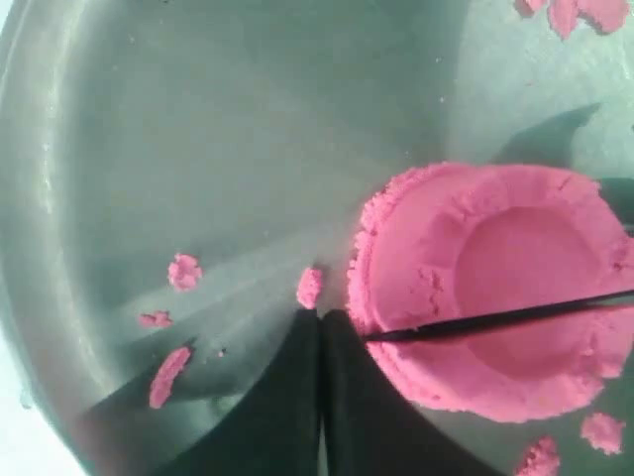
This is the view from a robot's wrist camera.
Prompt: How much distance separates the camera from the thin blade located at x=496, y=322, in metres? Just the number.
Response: 0.117

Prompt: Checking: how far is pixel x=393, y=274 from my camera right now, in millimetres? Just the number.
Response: 121

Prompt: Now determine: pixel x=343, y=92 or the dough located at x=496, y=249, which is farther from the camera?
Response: pixel x=343, y=92

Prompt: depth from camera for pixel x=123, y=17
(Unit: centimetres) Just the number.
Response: 13.9

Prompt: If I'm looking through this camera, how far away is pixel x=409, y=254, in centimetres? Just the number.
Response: 11.9

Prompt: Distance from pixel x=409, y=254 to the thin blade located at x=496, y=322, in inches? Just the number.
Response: 1.0

